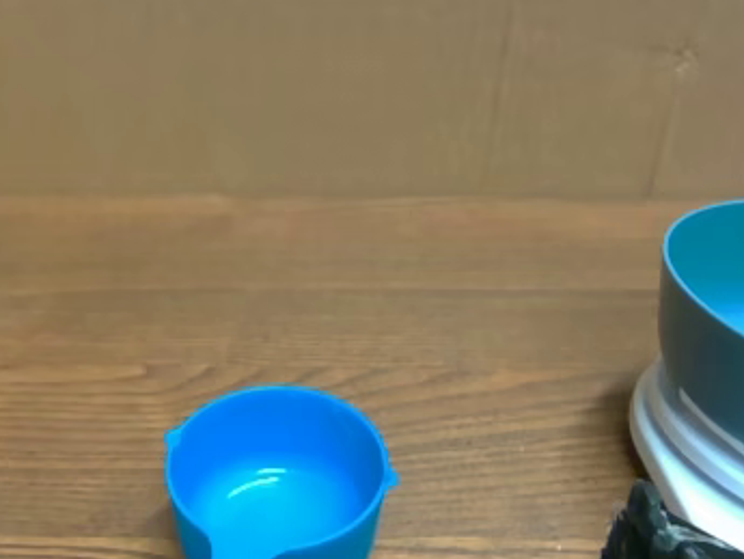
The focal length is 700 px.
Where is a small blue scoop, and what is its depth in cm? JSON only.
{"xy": [281, 478], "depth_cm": 31.6}
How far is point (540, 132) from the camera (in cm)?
58.8
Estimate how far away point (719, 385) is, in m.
0.268
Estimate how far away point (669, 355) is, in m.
0.299
